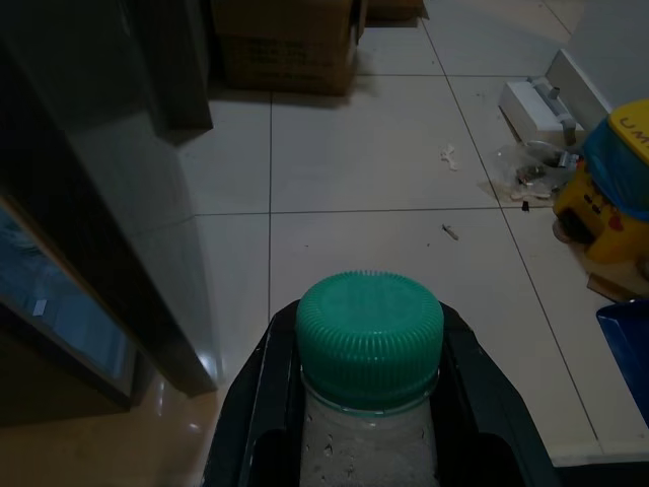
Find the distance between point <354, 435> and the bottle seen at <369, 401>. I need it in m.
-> 0.007 meters
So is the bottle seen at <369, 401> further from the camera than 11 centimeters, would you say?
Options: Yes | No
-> No
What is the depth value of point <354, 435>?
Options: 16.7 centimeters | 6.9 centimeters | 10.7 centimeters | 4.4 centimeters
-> 6.9 centimeters
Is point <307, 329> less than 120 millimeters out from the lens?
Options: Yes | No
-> Yes
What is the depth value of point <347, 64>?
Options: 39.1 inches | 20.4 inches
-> 39.1 inches
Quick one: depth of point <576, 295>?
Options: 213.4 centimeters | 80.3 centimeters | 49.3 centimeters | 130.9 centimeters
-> 80.3 centimeters
